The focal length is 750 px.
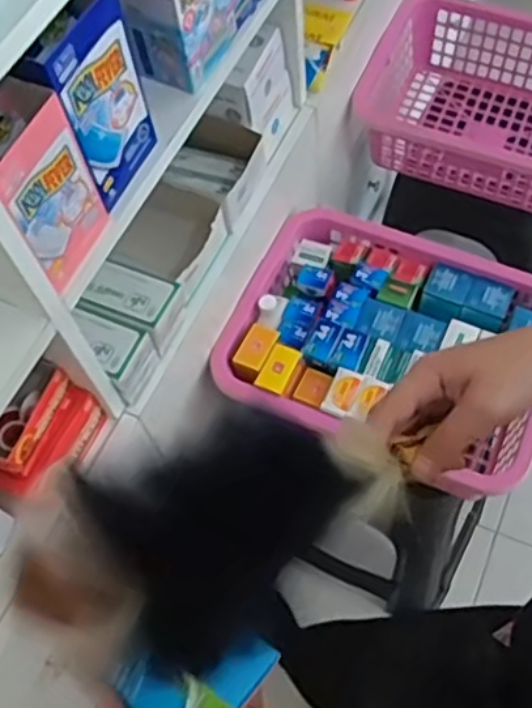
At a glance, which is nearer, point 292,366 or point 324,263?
point 292,366

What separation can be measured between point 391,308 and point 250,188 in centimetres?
23.6

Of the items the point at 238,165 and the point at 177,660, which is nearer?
the point at 177,660

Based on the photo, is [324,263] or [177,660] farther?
[324,263]

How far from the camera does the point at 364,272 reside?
101.3cm

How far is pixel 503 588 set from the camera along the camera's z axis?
137.0cm

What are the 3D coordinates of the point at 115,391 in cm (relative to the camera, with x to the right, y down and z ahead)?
(-15.1, 3.7, 79.0)

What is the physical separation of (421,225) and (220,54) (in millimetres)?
621

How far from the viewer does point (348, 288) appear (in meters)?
1.007

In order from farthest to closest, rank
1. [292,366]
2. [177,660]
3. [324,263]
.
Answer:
[324,263] > [292,366] > [177,660]

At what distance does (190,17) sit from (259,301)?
1.273 ft

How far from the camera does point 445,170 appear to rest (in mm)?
1190

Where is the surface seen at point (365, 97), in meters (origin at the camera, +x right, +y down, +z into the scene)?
(0.163, -0.415, 1.203)

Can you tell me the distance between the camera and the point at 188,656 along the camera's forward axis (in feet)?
1.082

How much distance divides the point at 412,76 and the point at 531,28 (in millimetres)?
204

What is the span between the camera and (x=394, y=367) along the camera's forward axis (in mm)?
932

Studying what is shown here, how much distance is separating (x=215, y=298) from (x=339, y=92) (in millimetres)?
453

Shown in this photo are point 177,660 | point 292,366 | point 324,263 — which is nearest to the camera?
point 177,660

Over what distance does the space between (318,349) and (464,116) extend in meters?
0.589

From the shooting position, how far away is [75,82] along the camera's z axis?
0.573 m

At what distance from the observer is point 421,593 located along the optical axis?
124.9 cm

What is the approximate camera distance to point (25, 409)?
73.3 centimetres

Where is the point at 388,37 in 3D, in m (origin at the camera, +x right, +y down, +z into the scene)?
(0.205, -0.521, 1.220)
